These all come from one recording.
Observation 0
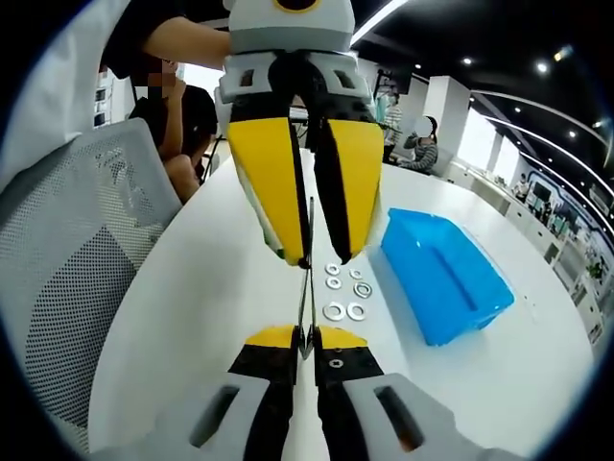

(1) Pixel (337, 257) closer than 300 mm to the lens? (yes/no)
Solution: Yes.
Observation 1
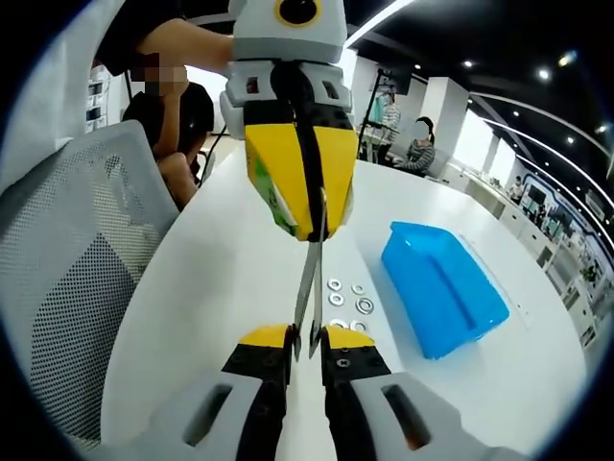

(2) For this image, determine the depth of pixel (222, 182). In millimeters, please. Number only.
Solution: 350
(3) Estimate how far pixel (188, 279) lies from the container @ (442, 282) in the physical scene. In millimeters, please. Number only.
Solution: 312
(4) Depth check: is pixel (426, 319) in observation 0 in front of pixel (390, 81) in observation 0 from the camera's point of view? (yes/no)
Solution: Yes.
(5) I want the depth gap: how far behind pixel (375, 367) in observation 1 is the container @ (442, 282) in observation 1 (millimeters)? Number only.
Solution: 170
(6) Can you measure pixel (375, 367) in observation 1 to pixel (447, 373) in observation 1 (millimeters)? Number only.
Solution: 153
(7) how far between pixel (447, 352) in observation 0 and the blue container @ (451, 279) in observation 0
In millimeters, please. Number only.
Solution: 117
